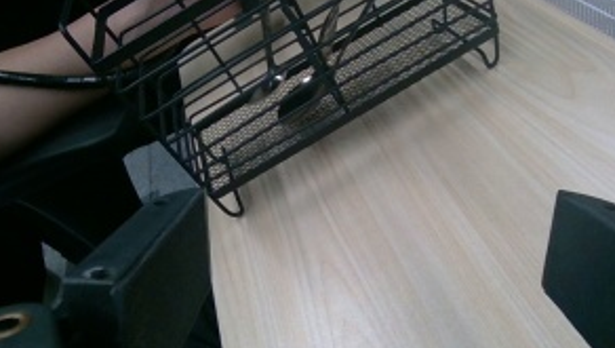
the depth at the surface at 220,294? Answer in mm. 270 millimetres
For this image, determine the depth of the surface at 489,110. Answer in mm. 268 millimetres
Estimate the distance that separates the surface at 468,226 and the surface at 220,294. Answer in mm. 146 millimetres
Next: the surface at 407,203 or the surface at 418,110, which is closer to the camera? the surface at 407,203
Tell me which of the surface at 468,226 and the surface at 411,138 sits nearer to the lens. the surface at 468,226
What distance separates the surface at 41,106 from the camera? Answer in mm. 403 millimetres
I want to know how far the surface at 407,203 is from the surface at 41,106. Answer in mm. 329 millimetres
